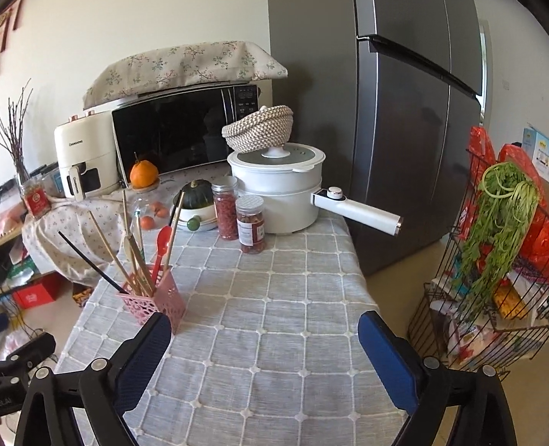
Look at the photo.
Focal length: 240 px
Length of the straight line joining point (271,177) and point (319,79) in inches? Round it. Digits only.
17
Please report the distance between the lens and point (271,177). Measure in inches. Round it. Digits only.
19
Which is at a greater distance from the camera, point (399,351) or point (319,79)?
point (319,79)
Distance, point (303,241) to point (207,391) in inches? Round it. Digits only.
15
Depth ordering question: point (303,241) in front of point (355,368) relative to the camera? Write 1 for yes and 0 for no.
0
